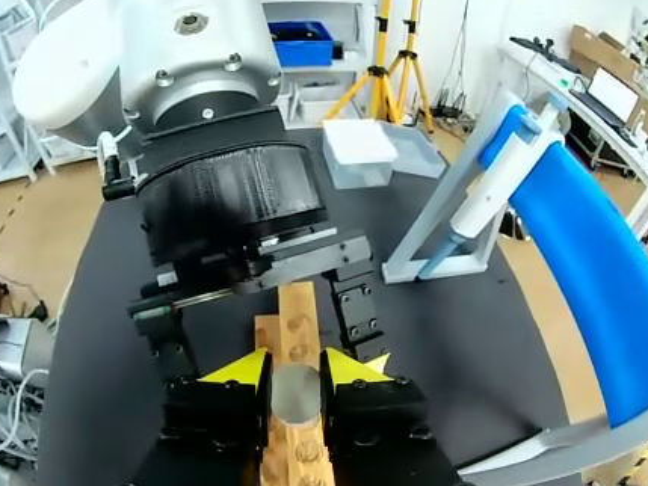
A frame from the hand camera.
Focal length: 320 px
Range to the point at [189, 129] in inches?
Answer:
About 5.1 inches.
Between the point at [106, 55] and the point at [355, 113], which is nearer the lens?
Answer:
The point at [106, 55].
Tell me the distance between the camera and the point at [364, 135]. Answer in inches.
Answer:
About 21.4 inches.
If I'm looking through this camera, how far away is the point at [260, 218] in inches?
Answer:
About 3.5 inches.
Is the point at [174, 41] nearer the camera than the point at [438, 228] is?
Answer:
Yes.
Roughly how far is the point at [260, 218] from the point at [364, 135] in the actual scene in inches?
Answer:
About 19.6 inches.
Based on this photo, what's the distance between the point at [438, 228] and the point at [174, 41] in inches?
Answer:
About 18.2 inches.
